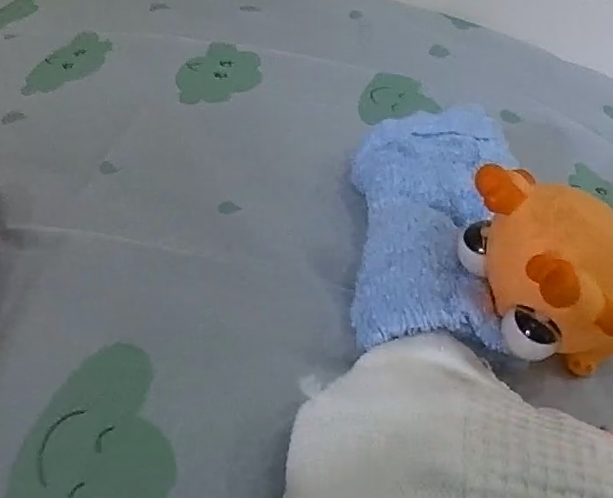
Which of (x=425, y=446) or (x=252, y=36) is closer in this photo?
(x=425, y=446)

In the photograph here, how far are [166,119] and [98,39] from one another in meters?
0.113

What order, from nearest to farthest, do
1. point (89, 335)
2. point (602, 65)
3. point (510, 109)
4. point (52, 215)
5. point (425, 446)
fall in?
point (425, 446)
point (89, 335)
point (52, 215)
point (510, 109)
point (602, 65)

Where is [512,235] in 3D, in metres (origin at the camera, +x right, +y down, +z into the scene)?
(0.052, -0.005, 0.130)

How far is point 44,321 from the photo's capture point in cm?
15.8

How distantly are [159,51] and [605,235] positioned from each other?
0.838 ft

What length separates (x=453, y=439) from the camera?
10.6 cm

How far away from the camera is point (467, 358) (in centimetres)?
13.7

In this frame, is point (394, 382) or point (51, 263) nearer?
point (394, 382)

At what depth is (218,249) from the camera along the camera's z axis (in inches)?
7.33

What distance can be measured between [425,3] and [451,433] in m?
0.362

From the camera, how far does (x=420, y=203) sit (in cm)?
17.7

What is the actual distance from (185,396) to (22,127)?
0.172 meters

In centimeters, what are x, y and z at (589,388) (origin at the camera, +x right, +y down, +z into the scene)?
(9.9, 4.6, 16.5)

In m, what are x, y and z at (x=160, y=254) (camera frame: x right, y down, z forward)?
(-0.051, 0.000, 0.182)

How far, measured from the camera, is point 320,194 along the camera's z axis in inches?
8.43

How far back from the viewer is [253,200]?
20.7cm

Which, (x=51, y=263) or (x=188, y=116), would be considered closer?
(x=51, y=263)

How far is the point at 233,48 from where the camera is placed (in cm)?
29.6

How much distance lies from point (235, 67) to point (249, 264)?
14.5cm

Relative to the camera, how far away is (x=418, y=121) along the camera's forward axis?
203 mm

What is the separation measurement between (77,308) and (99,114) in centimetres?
11.7

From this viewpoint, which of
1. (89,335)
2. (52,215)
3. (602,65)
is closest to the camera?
(89,335)
